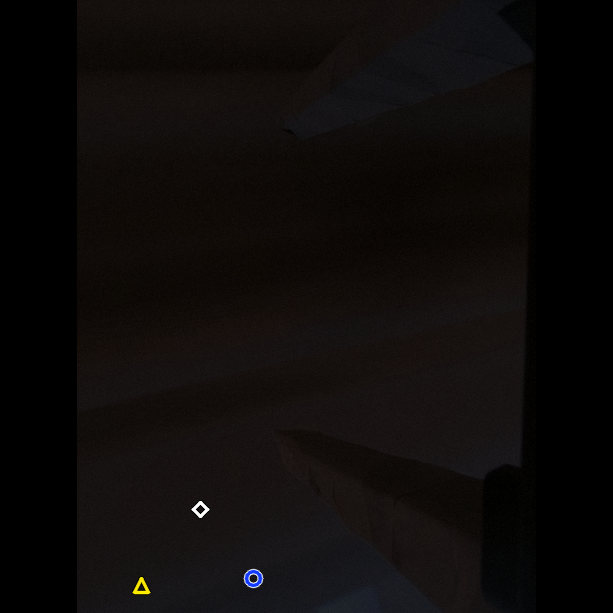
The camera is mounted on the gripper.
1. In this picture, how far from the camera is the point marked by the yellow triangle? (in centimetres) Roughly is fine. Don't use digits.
Twenty centimetres.
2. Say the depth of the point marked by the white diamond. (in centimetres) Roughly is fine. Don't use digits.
Twenty-two centimetres.
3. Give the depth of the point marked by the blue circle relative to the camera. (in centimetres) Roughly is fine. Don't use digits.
Twenty-two centimetres.
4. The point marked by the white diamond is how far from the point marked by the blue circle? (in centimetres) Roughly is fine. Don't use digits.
Five centimetres.
